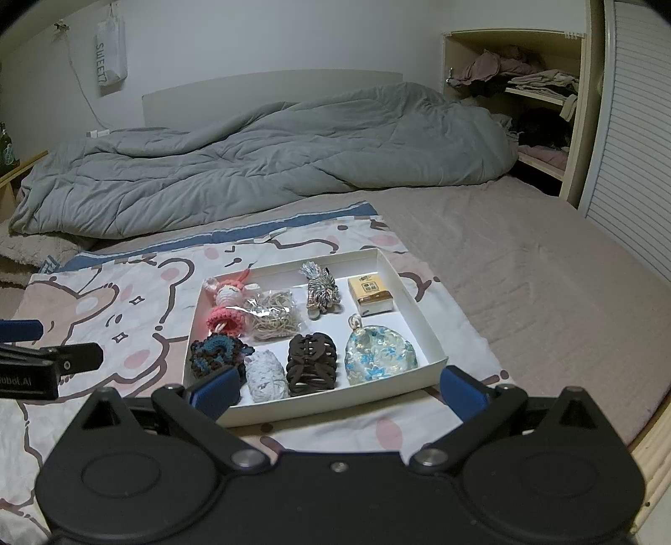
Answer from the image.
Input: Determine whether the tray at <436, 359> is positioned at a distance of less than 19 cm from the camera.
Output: no
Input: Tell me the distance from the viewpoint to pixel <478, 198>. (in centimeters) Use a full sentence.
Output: Pixel <478, 198> lies at roughly 86.8 cm from the camera.
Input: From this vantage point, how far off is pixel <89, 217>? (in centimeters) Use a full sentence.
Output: The distance from the camera to pixel <89, 217> comes out to 64.5 cm.
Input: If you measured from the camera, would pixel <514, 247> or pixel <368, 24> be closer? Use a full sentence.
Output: In the depth comparison of pixel <514, 247> and pixel <368, 24>, the closer one is pixel <514, 247>.
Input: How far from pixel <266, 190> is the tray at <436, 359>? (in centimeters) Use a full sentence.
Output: The tray at <436, 359> and pixel <266, 190> sit about 67.4 cm from each other.
